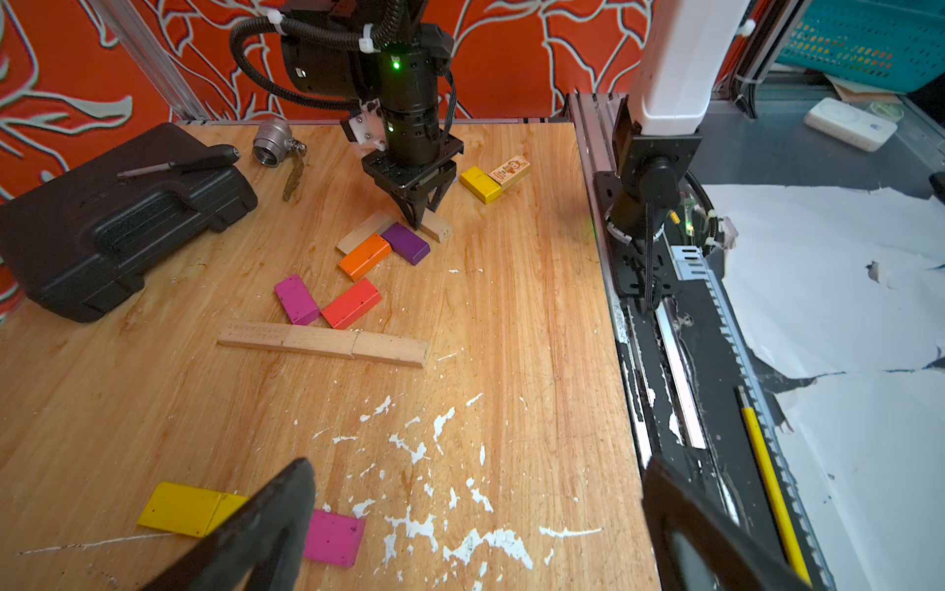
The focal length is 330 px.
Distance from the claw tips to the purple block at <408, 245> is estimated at 34.7 cm.
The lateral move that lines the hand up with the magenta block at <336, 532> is 11.3 cm left.
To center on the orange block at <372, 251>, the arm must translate left.
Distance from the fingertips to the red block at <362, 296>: 31.5 cm.
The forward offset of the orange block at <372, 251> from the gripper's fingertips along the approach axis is 32.5 cm.
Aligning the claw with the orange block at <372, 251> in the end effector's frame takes 13.2 cm left and 6.4 cm down.
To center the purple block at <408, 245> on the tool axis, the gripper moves 8.7 cm left and 5.8 cm down.
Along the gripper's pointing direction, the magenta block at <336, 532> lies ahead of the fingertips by 8.9 cm.
